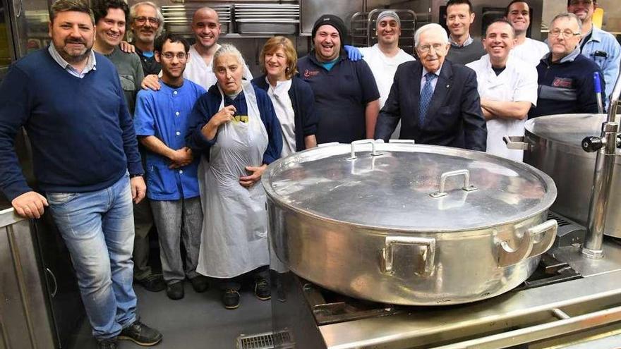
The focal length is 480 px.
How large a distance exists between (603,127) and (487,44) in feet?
4.38

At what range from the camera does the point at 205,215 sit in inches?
94.8

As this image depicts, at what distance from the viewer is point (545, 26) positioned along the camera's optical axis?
4398 mm

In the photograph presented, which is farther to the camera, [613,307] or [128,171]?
[128,171]

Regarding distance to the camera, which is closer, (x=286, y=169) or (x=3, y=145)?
(x=286, y=169)

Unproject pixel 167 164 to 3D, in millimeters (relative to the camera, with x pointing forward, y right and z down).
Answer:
(2336, -697, -48)

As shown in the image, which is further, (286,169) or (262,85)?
(262,85)

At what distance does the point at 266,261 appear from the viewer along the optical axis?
7.99 ft

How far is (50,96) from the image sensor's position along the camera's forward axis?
5.46 ft

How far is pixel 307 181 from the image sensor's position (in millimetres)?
1213

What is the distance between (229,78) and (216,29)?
0.65 meters

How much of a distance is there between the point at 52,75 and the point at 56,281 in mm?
833

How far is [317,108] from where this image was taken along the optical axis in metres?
2.51

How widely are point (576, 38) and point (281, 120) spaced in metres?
1.58

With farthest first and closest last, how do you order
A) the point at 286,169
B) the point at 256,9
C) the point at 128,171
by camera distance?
the point at 256,9
the point at 128,171
the point at 286,169

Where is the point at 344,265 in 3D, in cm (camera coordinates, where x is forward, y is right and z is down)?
(96, 7, 18)

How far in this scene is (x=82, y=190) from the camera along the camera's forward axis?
1781 mm

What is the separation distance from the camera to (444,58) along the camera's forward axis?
1984 millimetres

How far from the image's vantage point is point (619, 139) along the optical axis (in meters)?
1.23

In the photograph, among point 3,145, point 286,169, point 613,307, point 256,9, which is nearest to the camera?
point 613,307

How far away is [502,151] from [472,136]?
496 millimetres

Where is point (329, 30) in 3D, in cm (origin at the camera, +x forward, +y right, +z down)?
(248, 10, -75)

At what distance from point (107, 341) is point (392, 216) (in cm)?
157
